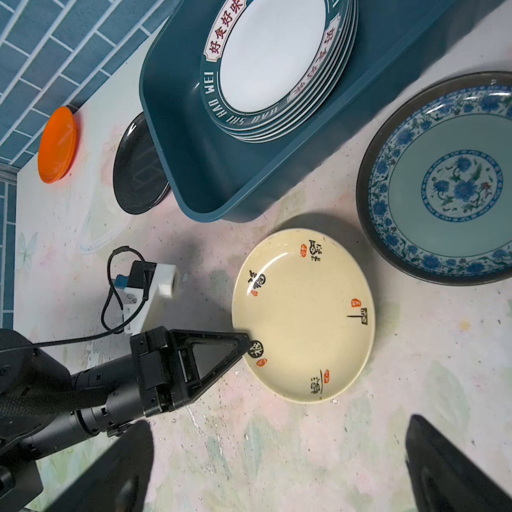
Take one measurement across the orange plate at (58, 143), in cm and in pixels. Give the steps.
Actual span ≈ 14.8 cm
Opposite edges: (50, 182), (65, 107)
Apparent span = √((65 − 50)² + (182 − 107)²) = 76 px
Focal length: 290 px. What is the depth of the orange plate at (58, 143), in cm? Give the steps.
Distance = focal length × actual span ÷ apparent span = 290 × 14.8 ÷ 76 = 56.5 cm
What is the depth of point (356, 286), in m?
0.261
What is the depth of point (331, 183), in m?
0.289
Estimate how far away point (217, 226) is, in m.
0.363
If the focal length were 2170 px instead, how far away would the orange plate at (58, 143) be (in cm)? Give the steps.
Distance = focal length × actual span ÷ apparent span = 2170 × 14.8 ÷ 76 = 422.6 cm
